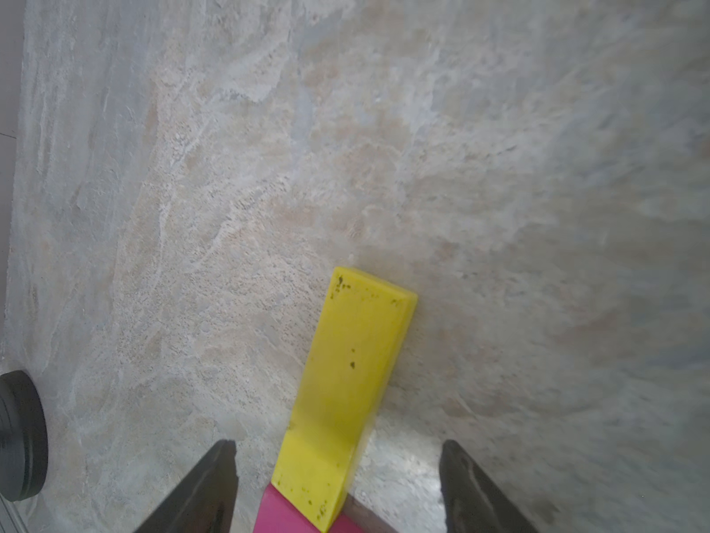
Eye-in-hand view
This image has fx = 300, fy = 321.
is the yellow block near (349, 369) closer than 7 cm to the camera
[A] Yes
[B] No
[B] No

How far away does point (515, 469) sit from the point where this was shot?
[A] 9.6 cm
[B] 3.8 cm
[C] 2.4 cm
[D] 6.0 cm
[A] 9.6 cm

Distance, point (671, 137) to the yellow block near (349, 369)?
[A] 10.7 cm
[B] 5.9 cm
[A] 10.7 cm

